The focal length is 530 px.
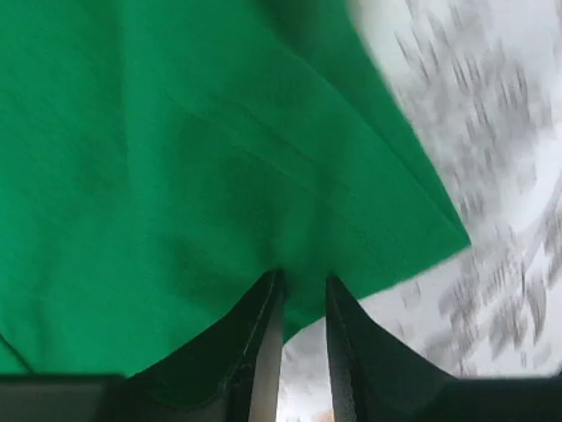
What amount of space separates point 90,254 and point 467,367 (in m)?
0.127

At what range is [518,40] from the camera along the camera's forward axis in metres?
0.109

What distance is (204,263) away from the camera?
147 millimetres

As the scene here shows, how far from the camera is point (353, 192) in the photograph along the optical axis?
0.133 metres

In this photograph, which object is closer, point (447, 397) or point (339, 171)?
point (447, 397)

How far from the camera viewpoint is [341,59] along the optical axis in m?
0.112

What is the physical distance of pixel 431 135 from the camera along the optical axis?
12.2 centimetres

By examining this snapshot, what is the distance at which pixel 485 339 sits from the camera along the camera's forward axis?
0.545ft

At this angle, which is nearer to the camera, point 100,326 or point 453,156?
point 453,156

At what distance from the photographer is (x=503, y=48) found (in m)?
0.110

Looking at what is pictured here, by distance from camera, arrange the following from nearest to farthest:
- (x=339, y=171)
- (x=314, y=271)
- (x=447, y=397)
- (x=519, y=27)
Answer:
(x=447, y=397), (x=519, y=27), (x=339, y=171), (x=314, y=271)

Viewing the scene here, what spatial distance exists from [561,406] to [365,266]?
0.384ft

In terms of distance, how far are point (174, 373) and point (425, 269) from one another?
91mm

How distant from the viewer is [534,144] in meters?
0.123

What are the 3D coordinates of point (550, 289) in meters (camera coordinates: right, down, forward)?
(0.081, 0.023, 0.152)

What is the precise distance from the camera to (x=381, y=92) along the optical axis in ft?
0.382

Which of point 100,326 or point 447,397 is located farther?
point 100,326

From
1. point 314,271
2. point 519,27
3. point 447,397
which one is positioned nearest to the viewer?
point 447,397

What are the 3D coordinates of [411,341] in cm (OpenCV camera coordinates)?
(4.2, 4.2, 16.6)

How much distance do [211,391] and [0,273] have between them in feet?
0.358

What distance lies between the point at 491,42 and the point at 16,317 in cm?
15.0

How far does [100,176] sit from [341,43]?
2.65 inches

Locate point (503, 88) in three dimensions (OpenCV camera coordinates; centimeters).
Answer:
(5.0, -2.7, 11.5)
